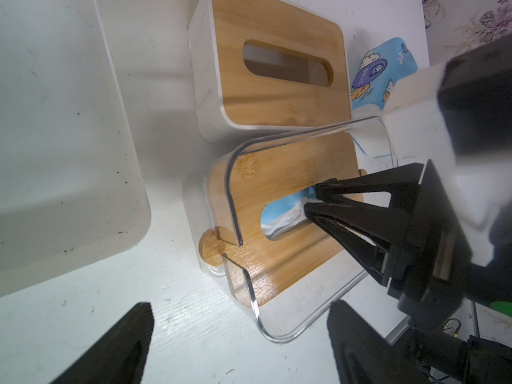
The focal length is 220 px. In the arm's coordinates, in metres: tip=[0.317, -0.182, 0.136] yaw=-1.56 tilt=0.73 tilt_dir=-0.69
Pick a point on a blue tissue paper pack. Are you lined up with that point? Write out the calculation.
Blue tissue paper pack: at (388, 63)
Spot straight below the gripper: (175, 254)
Error right in the image ≈ 0.279 m
Error up in the image ≈ 0.232 m
Image right, in the arm's axes = (cos(yaw), sin(yaw)) = (cos(-1.56), sin(-1.56)) = (0.011, -1.000)
Image up, in the arm's axes = (-sin(yaw), cos(yaw)) = (1.000, 0.011)
Move = error right × image right + error up × image up = 0.279 × (0.011, -1.000) + 0.232 × (1.000, 0.011) = (0.235, -0.276) m
Target = tip + move = (0.317, -0.182) + (0.235, -0.276) = (0.552, -0.458) m
Length of the move = √(0.235² + (-0.276)²) = 0.362 m
Lined up (within 0.02 m)? 0.362 ≥ 0.02, so no
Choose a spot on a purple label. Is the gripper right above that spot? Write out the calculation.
Purple label: at (368, 74)
Spot straight below the gripper: (175, 254)
Error right in the image ≈ 0.271 m
Error up in the image ≈ 0.227 m
Image right, in the arm's axes = (cos(yaw), sin(yaw)) = (cos(-1.56), sin(-1.56)) = (0.011, -1.000)
Image up, in the arm's axes = (-sin(yaw), cos(yaw)) = (1.000, 0.011)
Move = error right × image right + error up × image up = 0.271 × (0.011, -1.000) + 0.227 × (1.000, 0.011) = (0.230, -0.269) m
Target = tip + move = (0.317, -0.182) + (0.230, -0.269) = (0.547, -0.451) m
Length of the move = √(0.230² + (-0.269)²) = 0.354 m
Lined up (within 0.02 m)? 0.354 ≥ 0.02, so no
